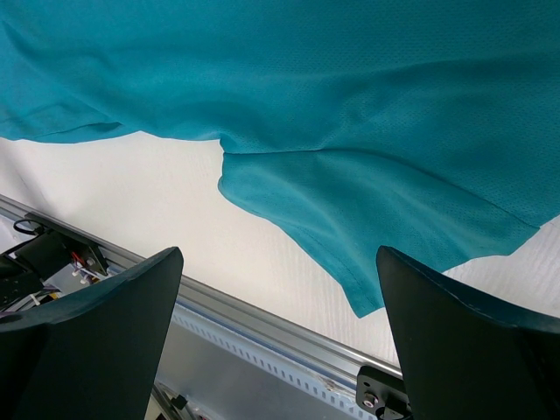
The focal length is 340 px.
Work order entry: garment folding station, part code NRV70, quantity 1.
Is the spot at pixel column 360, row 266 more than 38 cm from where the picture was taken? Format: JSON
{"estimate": false}
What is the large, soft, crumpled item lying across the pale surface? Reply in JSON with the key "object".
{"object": "teal garment or cloth"}
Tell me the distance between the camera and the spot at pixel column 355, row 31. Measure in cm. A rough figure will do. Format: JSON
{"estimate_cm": 14}
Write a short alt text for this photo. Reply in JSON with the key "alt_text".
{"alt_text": "Teal fabric spread on a pale tabletop with a metal rail along its edge, seen between two black gripper fingers."}
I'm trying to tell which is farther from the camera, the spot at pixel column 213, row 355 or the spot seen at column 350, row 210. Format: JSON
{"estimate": "spot at pixel column 213, row 355"}
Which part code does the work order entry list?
The work order lists part code NRV70.
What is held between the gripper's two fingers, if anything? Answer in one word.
Nothing
